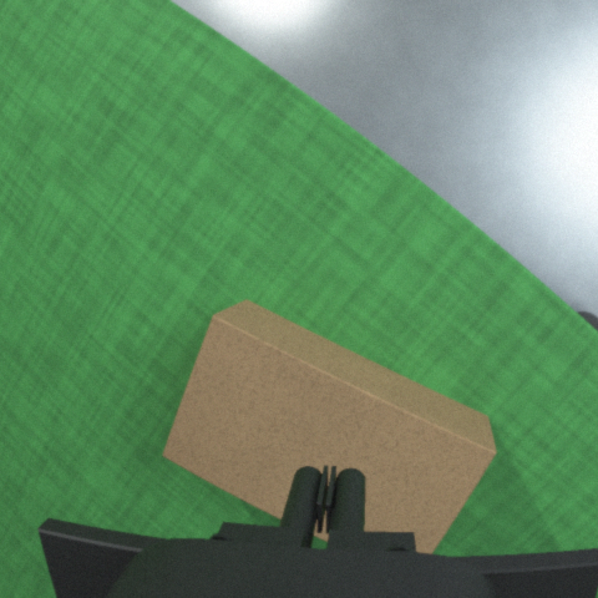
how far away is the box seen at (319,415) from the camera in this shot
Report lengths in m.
0.251 m
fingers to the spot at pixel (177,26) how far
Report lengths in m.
0.266 m
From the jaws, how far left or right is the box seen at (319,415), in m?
Left 0.012 m
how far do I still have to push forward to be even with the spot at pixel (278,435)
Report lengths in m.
0.097 m
